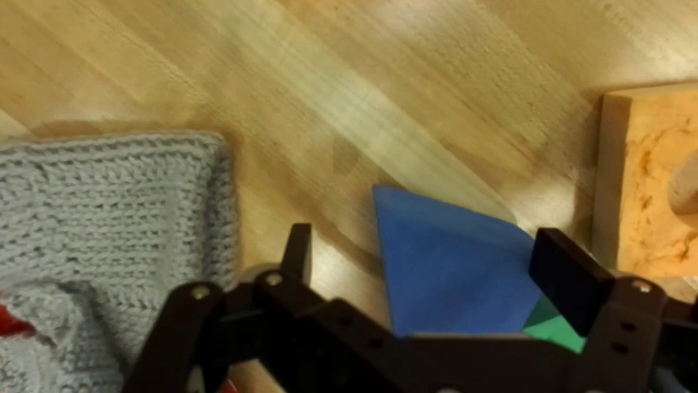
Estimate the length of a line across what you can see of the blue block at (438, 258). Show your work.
Physical size ~ 5.9 cm
Edges: (384, 261), (530, 254)
Apparent size = sqrt((530 - 384)**2 + (261 - 254)**2) = 146 px
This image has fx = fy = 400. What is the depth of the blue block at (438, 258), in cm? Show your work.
Depth = focal length * physical size / apparent size = 400 * 5.9 / 146 = 16.2 cm
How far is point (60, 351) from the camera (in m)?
0.172
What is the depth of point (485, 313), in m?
0.158
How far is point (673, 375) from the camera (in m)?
0.114
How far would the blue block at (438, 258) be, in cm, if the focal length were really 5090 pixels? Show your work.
Depth = focal length * physical size / apparent size = 5090 * 5.9 / 146 = 205.7 cm
